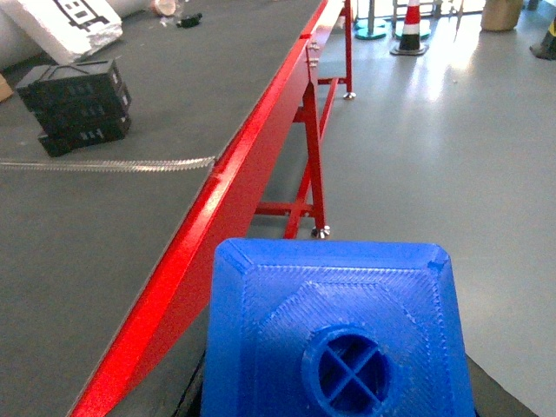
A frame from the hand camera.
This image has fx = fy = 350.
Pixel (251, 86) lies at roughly 0.748 m from the camera.
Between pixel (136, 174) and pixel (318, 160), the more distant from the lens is pixel (318, 160).
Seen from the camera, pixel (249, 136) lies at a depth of 0.598 m.
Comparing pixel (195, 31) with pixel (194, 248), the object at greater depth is pixel (195, 31).
